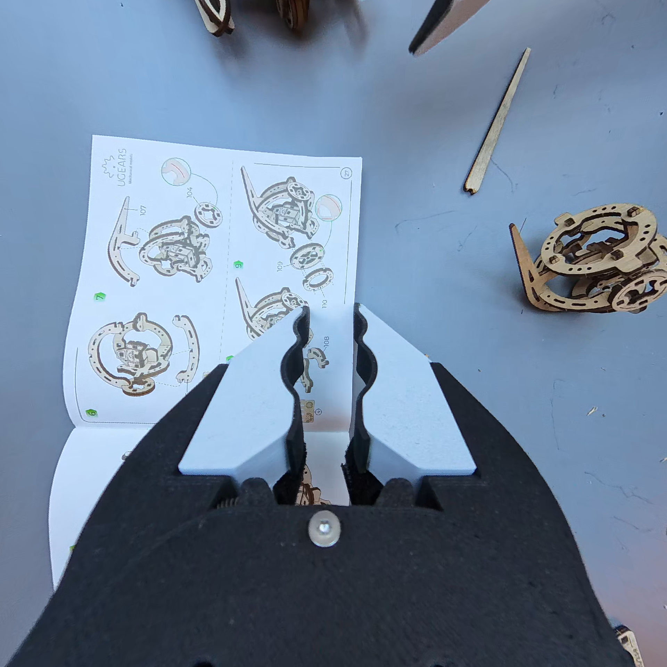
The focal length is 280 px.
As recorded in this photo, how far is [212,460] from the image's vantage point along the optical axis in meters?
0.065

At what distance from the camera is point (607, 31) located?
177 millimetres

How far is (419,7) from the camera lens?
165mm

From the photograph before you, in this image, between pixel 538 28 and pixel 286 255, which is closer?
pixel 286 255

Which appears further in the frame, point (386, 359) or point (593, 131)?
point (593, 131)

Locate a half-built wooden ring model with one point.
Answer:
(592, 260)

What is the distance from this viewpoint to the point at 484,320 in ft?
0.550

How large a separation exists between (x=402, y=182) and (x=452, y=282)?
6.5cm

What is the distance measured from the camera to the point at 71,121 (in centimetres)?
14.5

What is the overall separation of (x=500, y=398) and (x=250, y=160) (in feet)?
0.650

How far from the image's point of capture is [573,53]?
17.5 centimetres

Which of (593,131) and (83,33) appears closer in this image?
(83,33)

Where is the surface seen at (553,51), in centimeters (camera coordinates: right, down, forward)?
(13.7, -17.5, 17.3)

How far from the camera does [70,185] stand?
14.4 centimetres

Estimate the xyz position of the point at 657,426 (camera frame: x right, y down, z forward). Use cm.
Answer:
(20.6, 5.9, 17.8)

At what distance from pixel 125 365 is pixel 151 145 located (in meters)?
0.116

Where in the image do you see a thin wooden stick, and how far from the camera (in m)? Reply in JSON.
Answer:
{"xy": [498, 122], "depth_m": 0.166}

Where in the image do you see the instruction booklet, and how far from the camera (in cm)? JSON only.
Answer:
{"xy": [173, 274], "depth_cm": 14.4}

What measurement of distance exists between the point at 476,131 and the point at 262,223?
0.460ft

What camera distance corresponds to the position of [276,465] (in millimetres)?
71
